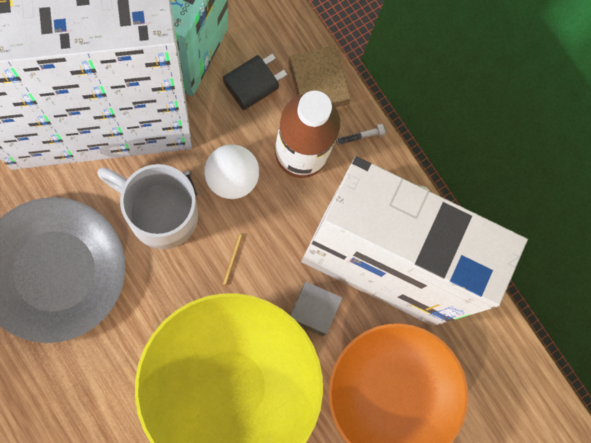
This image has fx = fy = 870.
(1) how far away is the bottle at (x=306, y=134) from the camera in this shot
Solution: 81.9 cm.
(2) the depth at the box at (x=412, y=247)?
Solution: 69.8 cm.
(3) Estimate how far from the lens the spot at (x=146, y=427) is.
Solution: 81.9 cm.
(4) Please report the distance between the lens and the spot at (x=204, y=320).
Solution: 87.8 cm.
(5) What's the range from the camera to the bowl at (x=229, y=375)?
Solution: 89.5 cm.
